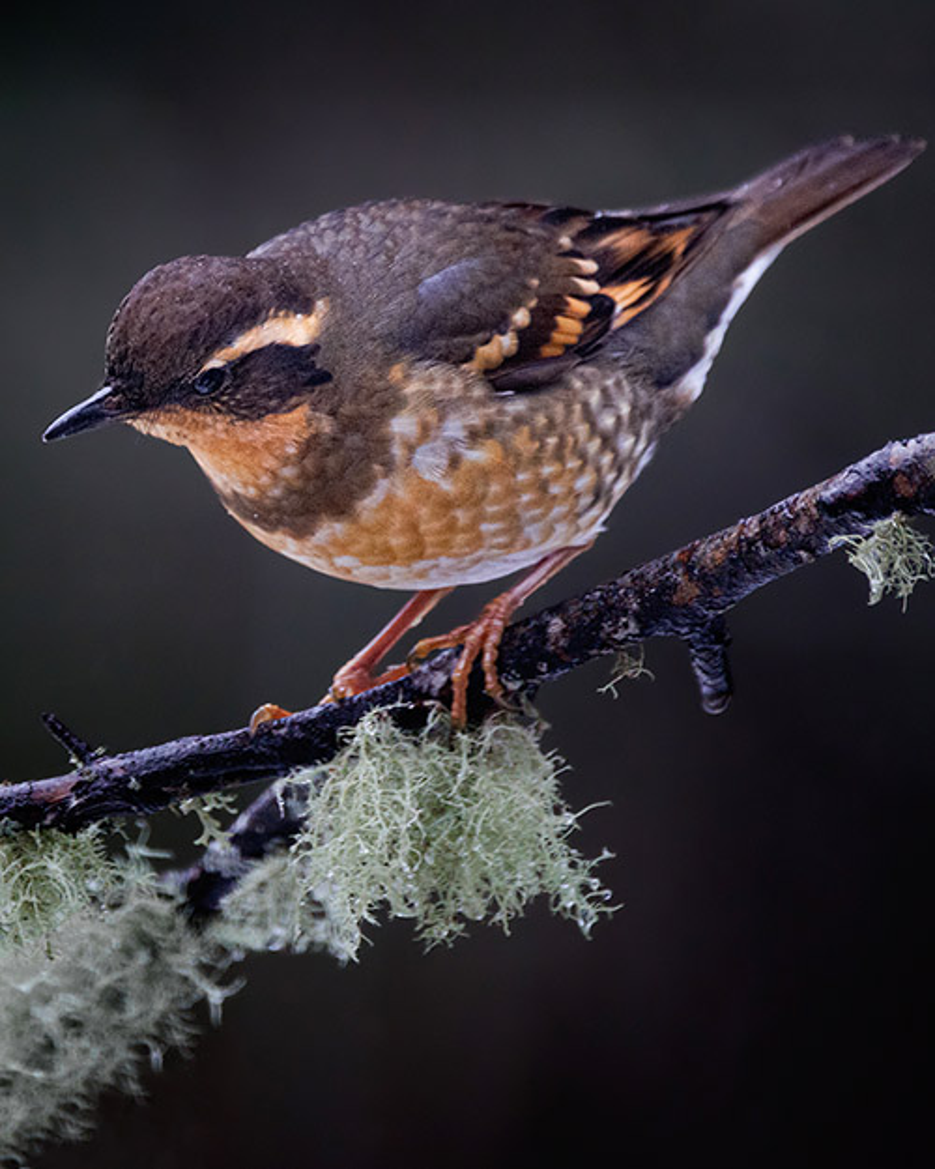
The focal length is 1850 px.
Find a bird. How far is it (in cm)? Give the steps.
Pixel: (455, 375)
Endpoints: (51, 434), (919, 150)
Span in the image = sqrt((919 - 51)**2 + (434 - 150)**2) = 913 px
True span ~ 21.9 cm
Distance = focal length * true span / span in the image = 1850 * 21.9 / 913 = 44.4 cm
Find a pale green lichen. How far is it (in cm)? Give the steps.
Pixel: (421, 840)
Endpoints: (230, 896), (578, 814)
Span in the image = sqrt((578 - 230)**2 + (896 - 814)**2) = 358 px
True span ~ 8.2 cm
Distance = focal length * true span / span in the image = 1850 * 8.2 / 358 = 42.4 cm
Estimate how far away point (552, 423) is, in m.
0.45
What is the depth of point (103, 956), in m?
0.47
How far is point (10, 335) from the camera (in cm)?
51.4
